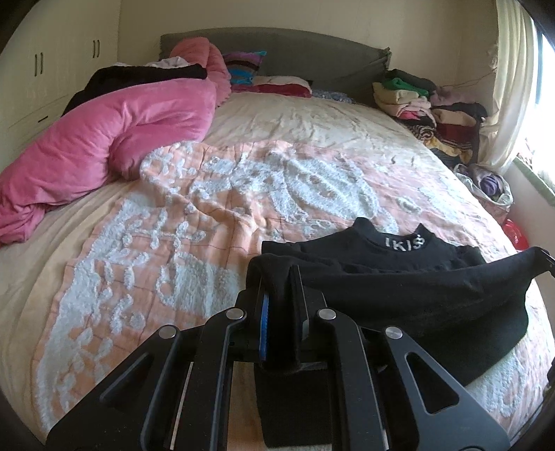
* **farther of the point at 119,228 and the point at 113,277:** point at 119,228
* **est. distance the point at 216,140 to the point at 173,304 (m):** 0.497
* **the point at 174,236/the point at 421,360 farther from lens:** point at 174,236
